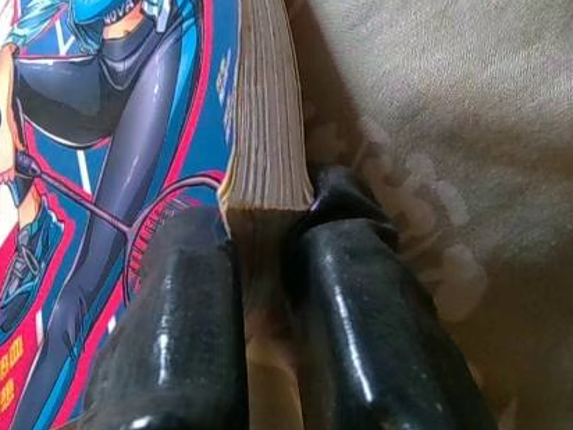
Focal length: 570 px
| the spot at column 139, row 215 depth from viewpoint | 13.7 centimetres |
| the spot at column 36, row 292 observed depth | 16.2 centimetres |
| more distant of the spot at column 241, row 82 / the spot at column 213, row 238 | the spot at column 241, row 82 |
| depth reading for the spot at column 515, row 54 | 9.9 centimetres |
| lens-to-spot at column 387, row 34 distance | 11.3 centimetres |
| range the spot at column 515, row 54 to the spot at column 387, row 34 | 2.6 centimetres |
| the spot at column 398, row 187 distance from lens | 10.8 centimetres |
